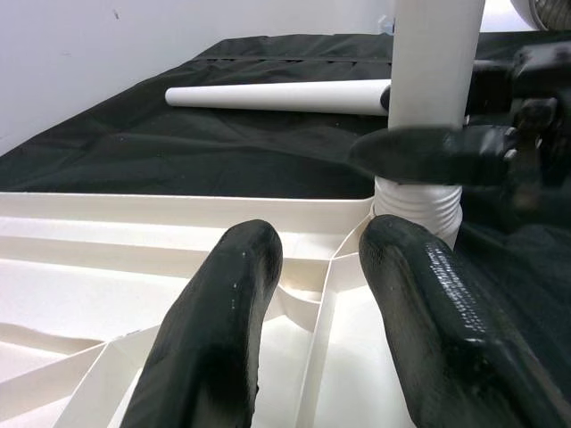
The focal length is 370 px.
how far away is the spot at pixel (x=401, y=234) from the camera in this shot
Answer in centimeters. Format: JSON
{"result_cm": 7.8}
What's the 3D distance the spot at pixel (x=459, y=23) to the spot at pixel (x=401, y=234) in centimeters? Format: JSON
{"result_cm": 11.5}
How far does the camera sit from the spot at pixel (x=75, y=127) in centimeters? Format: JSON
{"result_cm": 43.2}
Say how far the spot at pixel (x=274, y=197) is from the spot at pixel (x=65, y=130). Answer in centimeters. Format: JSON
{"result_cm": 30.8}
What's the depth to the spot at pixel (x=274, y=197) in centimeters? Format: JSON
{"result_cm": 28.4}
